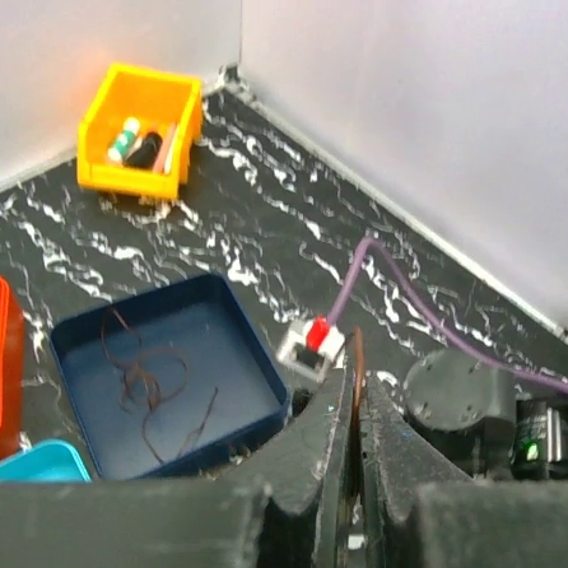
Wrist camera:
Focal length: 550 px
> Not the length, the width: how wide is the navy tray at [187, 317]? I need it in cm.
19.9
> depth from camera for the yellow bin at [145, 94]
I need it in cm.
75.4
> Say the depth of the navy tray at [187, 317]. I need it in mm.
628
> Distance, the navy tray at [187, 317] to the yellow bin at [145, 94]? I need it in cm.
34.5
